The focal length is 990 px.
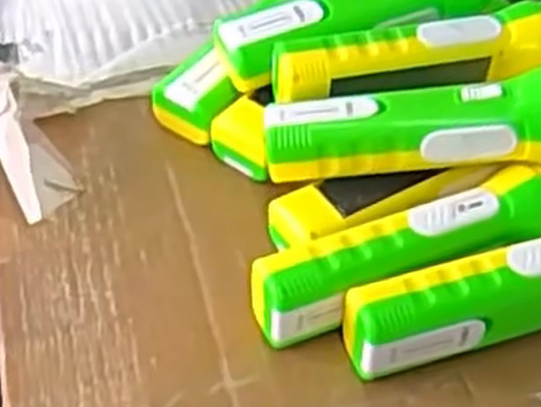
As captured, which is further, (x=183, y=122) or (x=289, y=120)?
(x=183, y=122)

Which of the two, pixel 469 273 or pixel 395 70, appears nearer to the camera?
pixel 469 273

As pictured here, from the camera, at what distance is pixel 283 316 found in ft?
1.445

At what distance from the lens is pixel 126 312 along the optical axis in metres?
0.478

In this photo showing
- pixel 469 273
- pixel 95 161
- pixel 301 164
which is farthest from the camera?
pixel 95 161

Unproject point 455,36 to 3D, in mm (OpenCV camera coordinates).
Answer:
(96, -86, 507)

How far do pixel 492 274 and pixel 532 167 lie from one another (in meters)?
0.069

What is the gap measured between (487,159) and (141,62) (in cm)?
22.0

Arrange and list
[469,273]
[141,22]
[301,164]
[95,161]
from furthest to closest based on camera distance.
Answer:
[141,22], [95,161], [301,164], [469,273]

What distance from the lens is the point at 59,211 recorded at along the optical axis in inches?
20.37

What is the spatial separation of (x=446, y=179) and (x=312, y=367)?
0.374 ft

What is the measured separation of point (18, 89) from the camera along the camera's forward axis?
0.519 metres

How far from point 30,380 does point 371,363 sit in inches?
5.83

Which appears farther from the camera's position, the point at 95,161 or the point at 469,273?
the point at 95,161

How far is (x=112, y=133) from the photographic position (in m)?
0.557

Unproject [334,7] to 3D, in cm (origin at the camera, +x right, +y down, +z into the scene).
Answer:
(3.4, -10.4, 52.2)

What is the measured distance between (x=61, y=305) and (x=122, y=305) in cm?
2.8

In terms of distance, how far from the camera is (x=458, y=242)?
45.4 centimetres

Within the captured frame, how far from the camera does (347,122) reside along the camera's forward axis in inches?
18.77

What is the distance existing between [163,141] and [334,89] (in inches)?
4.43

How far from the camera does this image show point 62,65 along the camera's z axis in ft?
1.948

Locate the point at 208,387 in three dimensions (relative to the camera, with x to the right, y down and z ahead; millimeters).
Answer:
(-27, 81, 446)

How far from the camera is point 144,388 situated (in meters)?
0.445
